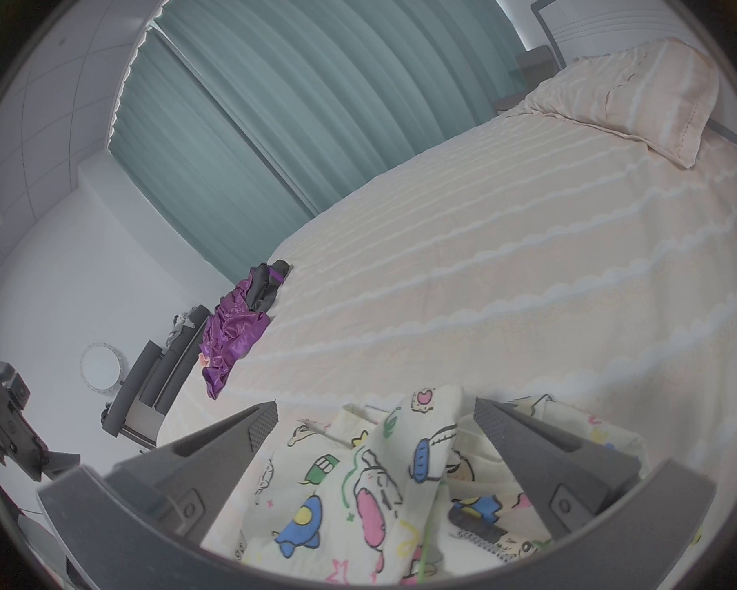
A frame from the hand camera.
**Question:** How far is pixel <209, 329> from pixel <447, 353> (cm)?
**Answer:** 75.5 cm

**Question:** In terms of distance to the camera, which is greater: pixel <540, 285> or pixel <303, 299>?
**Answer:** pixel <303, 299>

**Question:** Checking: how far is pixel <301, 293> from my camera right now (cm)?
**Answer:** 48.5 cm

